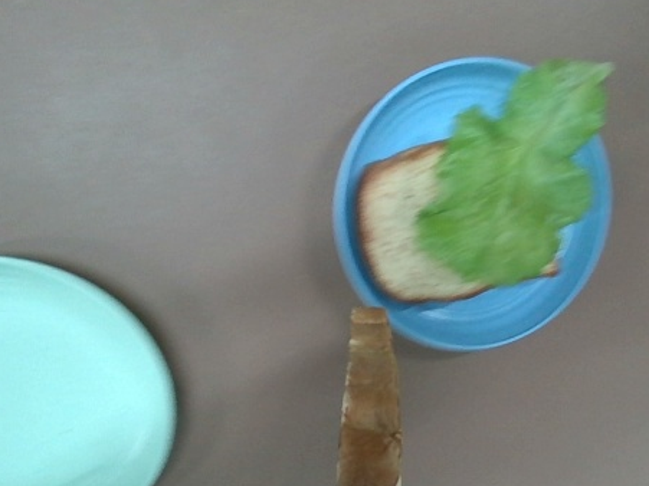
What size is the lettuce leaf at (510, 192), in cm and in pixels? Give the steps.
Physical size ≈ 15.5 cm
Edges: (476, 280), (563, 60)
Size in the image = √((563 − 476)² + (280 − 60)²) = 237 px
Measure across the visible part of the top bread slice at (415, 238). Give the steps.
Physical size ≈ 10.1 cm
Edges: (391, 159), (435, 299)
Size in the image = √((435 − 391)² + (299 − 159)²) = 147 px
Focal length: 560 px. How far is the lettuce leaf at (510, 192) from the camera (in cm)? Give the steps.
Distance = focal length × physical size ÷ size in the image = 560 × 15.5 ÷ 237 = 36.6 cm
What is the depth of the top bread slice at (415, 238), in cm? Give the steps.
Distance = focal length × physical size ÷ size in the image = 560 × 10.1 ÷ 147 = 38.5 cm
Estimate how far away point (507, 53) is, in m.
0.383
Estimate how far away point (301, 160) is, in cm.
36.9
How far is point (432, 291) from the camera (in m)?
0.395
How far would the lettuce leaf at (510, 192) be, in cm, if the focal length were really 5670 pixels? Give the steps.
Distance = focal length × physical size ÷ size in the image = 5670 × 15.5 ÷ 237 = 370.8 cm
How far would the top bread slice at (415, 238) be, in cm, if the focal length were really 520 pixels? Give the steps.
Distance = focal length × physical size ÷ size in the image = 520 × 10.1 ÷ 147 = 35.7 cm
